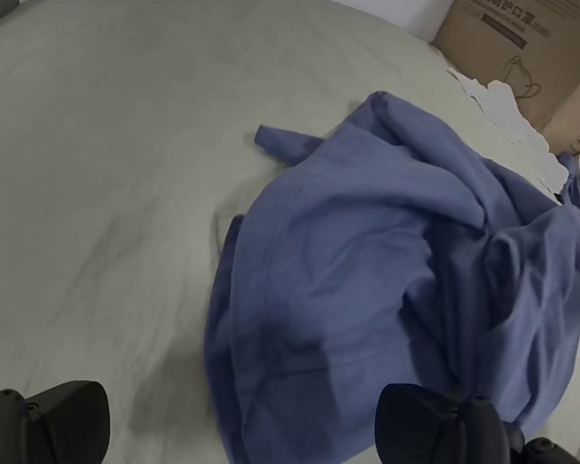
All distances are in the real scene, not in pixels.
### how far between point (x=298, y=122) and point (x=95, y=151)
In the real scene, point (x=298, y=122) and point (x=95, y=151) are separated by 16.1 cm, point to point.

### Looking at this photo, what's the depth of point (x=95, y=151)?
Measured from the camera, point (x=95, y=151) is 15.7 cm away.

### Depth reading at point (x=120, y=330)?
From where the picture was taken, point (x=120, y=330) is about 10.8 cm away.

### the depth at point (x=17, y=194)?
Seen from the camera, point (x=17, y=194) lies at a depth of 12.3 cm.

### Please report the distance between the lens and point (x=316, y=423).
Seen from the camera, point (x=316, y=423) lies at a depth of 10.8 cm.

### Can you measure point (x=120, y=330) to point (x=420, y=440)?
Measured in 3D, the distance from point (x=120, y=330) to point (x=420, y=440) is 12.8 cm.

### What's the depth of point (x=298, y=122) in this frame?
Point (x=298, y=122) is at a depth of 22.9 cm.

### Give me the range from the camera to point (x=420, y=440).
Point (x=420, y=440) appears at a camera distance of 5.9 cm.

